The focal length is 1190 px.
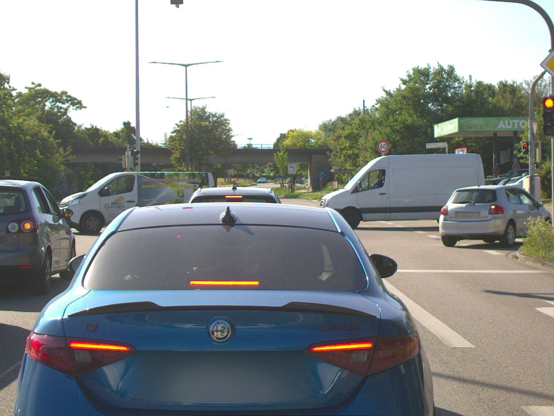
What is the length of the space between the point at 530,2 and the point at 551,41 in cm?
91

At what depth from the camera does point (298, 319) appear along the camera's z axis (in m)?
4.51

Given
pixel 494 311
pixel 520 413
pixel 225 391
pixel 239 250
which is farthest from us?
pixel 494 311

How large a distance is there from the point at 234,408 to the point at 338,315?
575 mm

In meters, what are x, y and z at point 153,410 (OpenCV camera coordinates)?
(-0.48, 0.78, 4.60)

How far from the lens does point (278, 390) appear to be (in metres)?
4.61

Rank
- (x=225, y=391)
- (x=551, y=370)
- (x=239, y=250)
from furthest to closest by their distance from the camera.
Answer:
(x=551, y=370) > (x=239, y=250) > (x=225, y=391)

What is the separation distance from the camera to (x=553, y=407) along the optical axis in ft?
27.4

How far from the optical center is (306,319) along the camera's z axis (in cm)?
455

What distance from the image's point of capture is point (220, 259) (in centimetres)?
478

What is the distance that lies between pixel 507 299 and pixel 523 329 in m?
3.52

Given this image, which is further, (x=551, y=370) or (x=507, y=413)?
(x=551, y=370)

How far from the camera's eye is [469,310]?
14.8m

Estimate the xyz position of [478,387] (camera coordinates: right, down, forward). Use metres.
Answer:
(1.54, 1.36, 9.08)

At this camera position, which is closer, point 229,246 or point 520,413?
point 229,246

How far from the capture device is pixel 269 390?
4.58 meters

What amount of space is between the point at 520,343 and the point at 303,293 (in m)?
7.39

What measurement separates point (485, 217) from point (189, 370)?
950 inches

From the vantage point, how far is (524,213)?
29.0 meters

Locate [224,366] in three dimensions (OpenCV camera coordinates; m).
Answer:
(-0.20, 0.61, 4.62)

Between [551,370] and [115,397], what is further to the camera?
[551,370]

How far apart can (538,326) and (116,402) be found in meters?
9.32

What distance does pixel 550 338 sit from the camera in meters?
12.2
